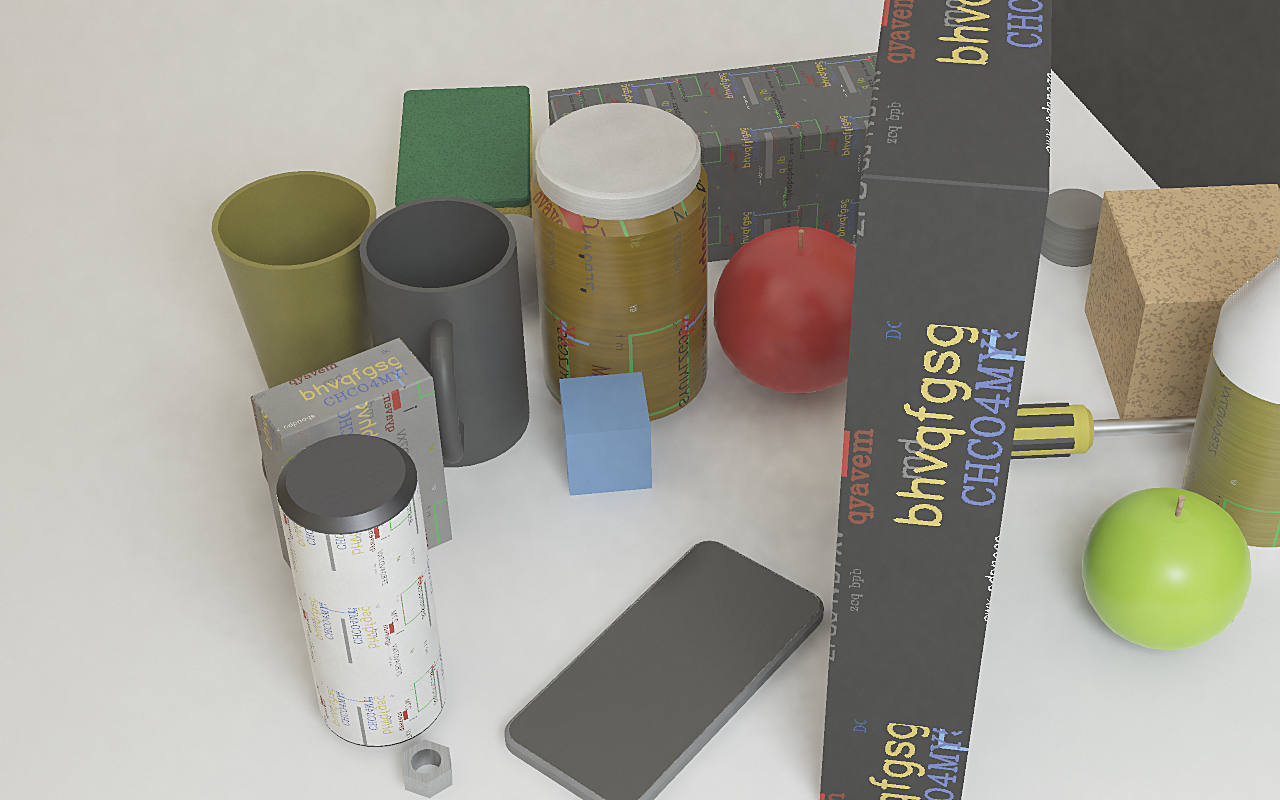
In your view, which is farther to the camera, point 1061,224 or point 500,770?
point 1061,224

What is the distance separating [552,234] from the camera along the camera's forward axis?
89.1 centimetres

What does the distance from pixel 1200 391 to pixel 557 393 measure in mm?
306

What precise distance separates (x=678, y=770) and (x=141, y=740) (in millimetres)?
224

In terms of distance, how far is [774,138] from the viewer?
1006mm

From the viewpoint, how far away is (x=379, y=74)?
1194 millimetres

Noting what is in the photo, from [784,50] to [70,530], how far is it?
531mm

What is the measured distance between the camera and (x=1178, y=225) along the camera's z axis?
942 mm

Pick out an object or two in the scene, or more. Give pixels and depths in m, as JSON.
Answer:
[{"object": "jar", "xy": [623, 251], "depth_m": 0.880}, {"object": "sponge", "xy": [467, 147], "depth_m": 1.074}]

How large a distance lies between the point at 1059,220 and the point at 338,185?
371 millimetres

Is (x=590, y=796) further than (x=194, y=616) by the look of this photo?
No

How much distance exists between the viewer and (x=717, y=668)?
83.4cm

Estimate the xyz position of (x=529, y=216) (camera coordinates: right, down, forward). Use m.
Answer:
(-0.058, -0.097, 1.048)

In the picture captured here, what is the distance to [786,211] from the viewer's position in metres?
1.038

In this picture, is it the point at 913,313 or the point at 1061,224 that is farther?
the point at 1061,224

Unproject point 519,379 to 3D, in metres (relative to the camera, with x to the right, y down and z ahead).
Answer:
(-0.057, -0.010, 0.933)

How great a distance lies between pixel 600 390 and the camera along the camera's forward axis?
36.21 inches

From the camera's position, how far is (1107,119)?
158.0 cm
